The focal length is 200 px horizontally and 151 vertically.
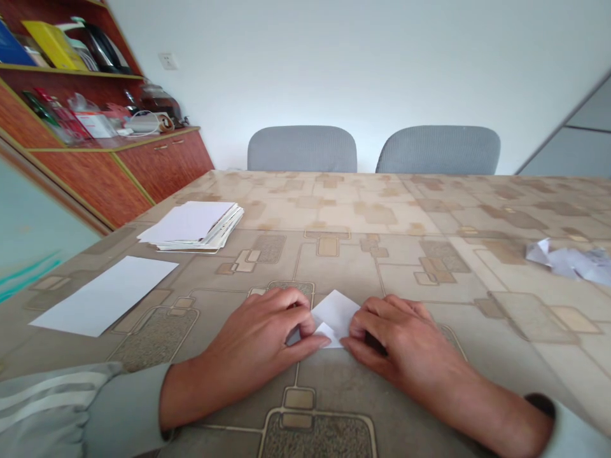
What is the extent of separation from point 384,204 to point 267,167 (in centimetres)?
44.3

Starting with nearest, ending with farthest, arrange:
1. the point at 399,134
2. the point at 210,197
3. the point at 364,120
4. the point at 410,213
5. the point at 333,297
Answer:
the point at 333,297
the point at 410,213
the point at 210,197
the point at 399,134
the point at 364,120

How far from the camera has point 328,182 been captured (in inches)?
24.11

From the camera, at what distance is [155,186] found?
3.922 ft

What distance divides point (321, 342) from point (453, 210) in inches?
18.22

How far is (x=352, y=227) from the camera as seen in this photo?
0.41 meters

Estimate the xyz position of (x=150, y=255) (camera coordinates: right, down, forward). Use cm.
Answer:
(-26.3, 6.0, 35.4)

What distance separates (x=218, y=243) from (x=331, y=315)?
240mm

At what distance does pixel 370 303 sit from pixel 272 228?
0.26m

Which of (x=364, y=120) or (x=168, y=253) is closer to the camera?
(x=168, y=253)

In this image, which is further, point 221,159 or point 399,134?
point 221,159

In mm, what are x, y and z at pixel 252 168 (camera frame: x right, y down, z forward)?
(-190, -290, 724)

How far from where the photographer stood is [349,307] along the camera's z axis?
0.25m

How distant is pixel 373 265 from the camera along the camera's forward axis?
31.7 centimetres

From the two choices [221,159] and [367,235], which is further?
[221,159]

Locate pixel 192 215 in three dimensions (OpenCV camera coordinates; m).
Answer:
(-0.211, -0.035, 0.386)

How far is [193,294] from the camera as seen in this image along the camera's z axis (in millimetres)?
284

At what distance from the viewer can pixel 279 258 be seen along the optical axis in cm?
33.9

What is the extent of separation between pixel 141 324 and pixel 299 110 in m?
1.87

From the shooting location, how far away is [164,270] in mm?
321

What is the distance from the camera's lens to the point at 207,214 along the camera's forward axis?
15.25 inches

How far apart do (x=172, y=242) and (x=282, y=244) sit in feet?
0.57

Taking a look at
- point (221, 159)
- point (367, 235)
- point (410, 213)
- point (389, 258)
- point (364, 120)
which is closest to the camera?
point (389, 258)
